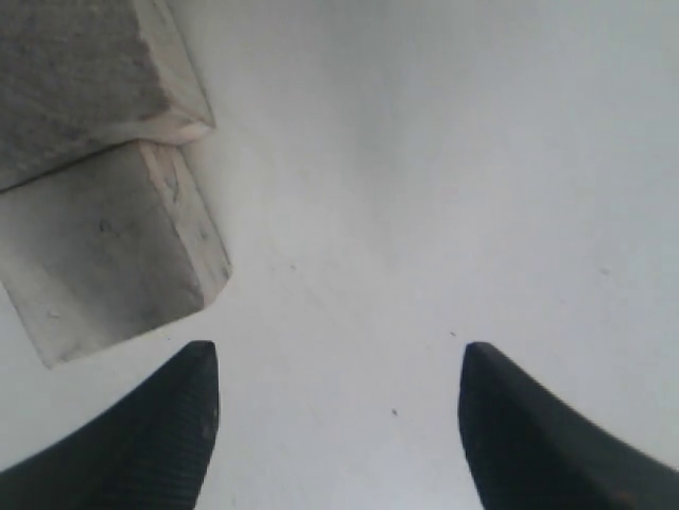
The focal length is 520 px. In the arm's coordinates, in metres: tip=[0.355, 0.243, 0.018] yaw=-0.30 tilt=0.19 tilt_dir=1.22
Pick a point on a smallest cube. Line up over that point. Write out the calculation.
Smallest cube: pixel (107, 250)
Going straight down, the gripper lands at: (333, 322)
Error right in the picture ≈ -0.047 m
Error up in the picture ≈ 0.029 m
Picture right, in the arm's axes = (cos(yaw), sin(yaw)) = (cos(-0.30), sin(-0.30)) = (0.955, -0.296)
Picture up, in the arm's axes = (-sin(yaw), cos(yaw)) = (0.296, 0.955)
Move = error right × picture right + error up × picture up = -0.047 × (0.955, -0.296) + 0.029 × (0.296, 0.955) = (-0.036, 0.042) m
Goal = tip + move = (0.355, 0.243) + (-0.036, 0.042) = (0.319, 0.285) m
Length of the move = √((-0.036)² + 0.042²) = 0.055 m
Lined up before moving (within 0.02 m)? 0.055 ≥ 0.02, so no
